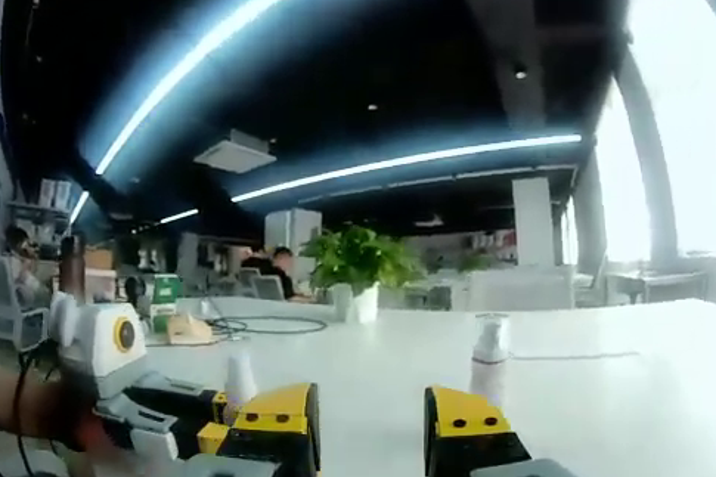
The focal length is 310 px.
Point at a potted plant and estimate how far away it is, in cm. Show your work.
Location: (356, 263)
Edges: (329, 290), (394, 238)
Apparent size = √((394 − 329)² + (290 − 238)²) = 83 px
Physical size ≈ 26.7 cm
Depth = focal length × physical size ÷ apparent size = 310 × 26.7 ÷ 83 = 99.7 cm
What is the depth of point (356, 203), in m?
5.947
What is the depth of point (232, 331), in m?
0.764
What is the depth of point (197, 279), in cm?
506.3
